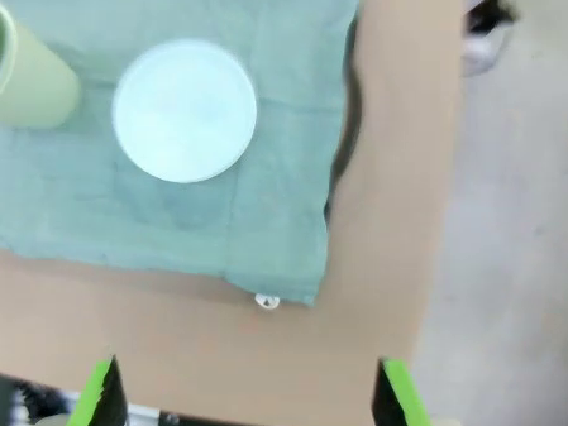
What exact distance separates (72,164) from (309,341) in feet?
0.92

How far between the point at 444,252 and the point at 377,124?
1039 mm

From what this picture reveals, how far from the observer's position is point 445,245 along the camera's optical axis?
1358 millimetres

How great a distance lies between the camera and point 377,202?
42.8 centimetres

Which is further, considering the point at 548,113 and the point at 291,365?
the point at 548,113

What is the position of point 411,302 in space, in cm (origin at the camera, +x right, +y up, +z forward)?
(12.7, -8.7, 43.6)

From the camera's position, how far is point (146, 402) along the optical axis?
42.1cm

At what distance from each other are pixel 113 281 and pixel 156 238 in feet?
0.22

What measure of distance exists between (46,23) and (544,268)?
60.97 inches

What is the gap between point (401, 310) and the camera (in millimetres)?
436

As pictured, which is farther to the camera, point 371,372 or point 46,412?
point 46,412

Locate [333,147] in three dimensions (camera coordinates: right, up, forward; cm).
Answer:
(4.4, 5.9, 40.8)

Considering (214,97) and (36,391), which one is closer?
(214,97)

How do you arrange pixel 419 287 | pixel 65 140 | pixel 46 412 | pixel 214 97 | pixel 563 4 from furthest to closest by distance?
1. pixel 563 4
2. pixel 46 412
3. pixel 419 287
4. pixel 65 140
5. pixel 214 97

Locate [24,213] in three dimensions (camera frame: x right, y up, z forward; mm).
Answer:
(-242, 3, 383)

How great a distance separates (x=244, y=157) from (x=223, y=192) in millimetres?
37

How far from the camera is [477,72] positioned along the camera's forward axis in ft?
4.38

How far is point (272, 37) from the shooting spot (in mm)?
401

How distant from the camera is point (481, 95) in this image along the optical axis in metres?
1.34

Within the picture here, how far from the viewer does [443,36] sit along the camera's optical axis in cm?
42.4

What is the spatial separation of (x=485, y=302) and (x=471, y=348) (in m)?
0.16

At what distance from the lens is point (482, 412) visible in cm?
140.3

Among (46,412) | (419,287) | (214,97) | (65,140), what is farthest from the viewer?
(46,412)
